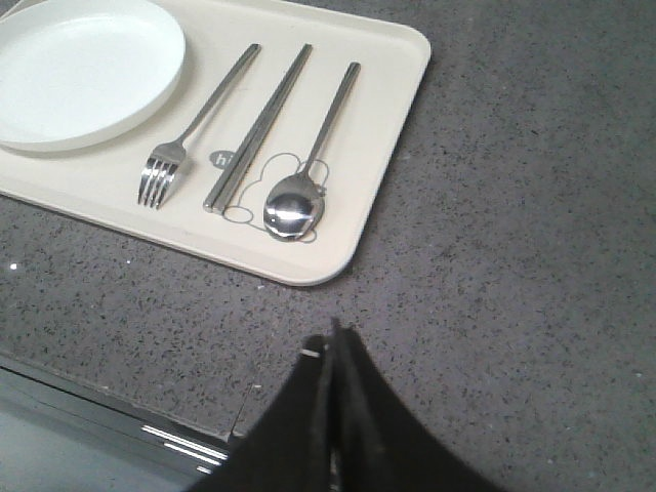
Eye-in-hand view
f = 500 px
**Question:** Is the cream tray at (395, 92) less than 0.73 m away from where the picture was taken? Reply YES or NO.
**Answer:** YES

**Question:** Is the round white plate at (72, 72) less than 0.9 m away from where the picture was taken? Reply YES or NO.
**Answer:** YES

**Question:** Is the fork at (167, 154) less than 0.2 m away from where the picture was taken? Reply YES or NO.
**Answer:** NO

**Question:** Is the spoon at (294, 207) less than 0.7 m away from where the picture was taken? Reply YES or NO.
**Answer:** YES

